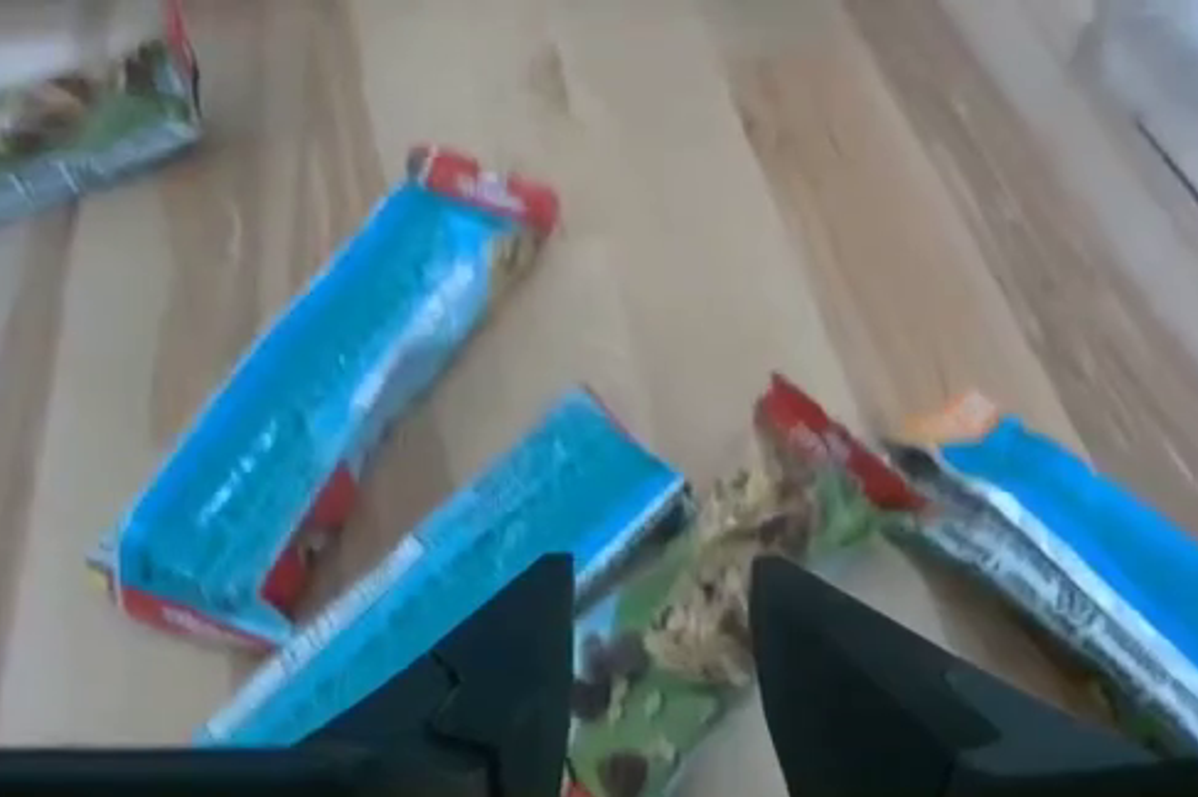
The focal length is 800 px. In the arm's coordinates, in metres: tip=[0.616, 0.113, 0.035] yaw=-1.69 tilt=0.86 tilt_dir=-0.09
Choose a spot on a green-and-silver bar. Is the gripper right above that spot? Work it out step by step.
Green-and-silver bar: at (721, 603)
Where the gripper would land: (658, 638)
Gap right in the picture ≈ 0.010 m
Gap up in the picture ≈ 0.006 m
Picture right, in the arm's axes = (cos(yaw), sin(yaw)) = (cos(-1.69), sin(-1.69)) = (-0.119, -0.993)
Picture up, in the arm's axes = (-sin(yaw), cos(yaw)) = (0.993, -0.119)
Move = gap right × picture right + gap up × picture up = 0.010 × (-0.119, -0.993) + 0.006 × (0.993, -0.119) = (0.005, -0.011) m
Goal = tip + move = (0.616, 0.113) + (0.005, -0.011) = (0.621, 0.102) m
Distance to move = √(0.005² + (-0.011)²) = 0.012 m
Lined up (within 0.02 m)? 0.012 < 0.02, so yes
